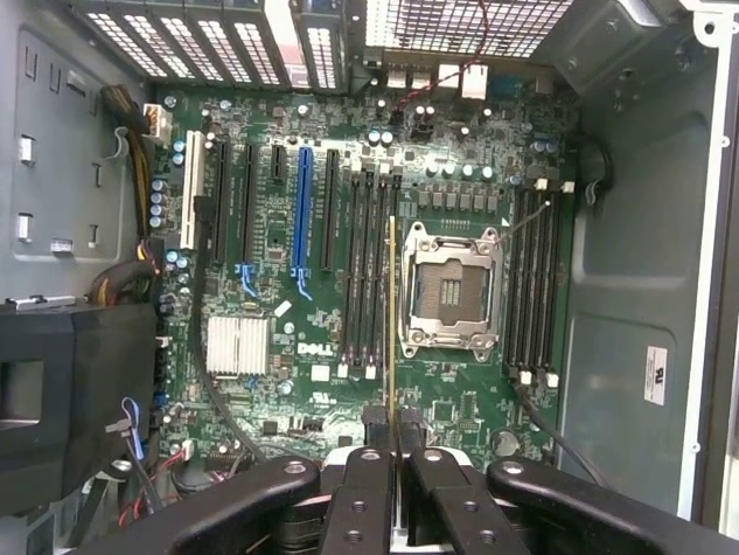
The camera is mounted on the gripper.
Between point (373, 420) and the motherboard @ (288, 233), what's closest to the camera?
Should be point (373, 420).
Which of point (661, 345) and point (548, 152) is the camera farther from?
point (548, 152)
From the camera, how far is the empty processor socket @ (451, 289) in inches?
13.8 inches or so.
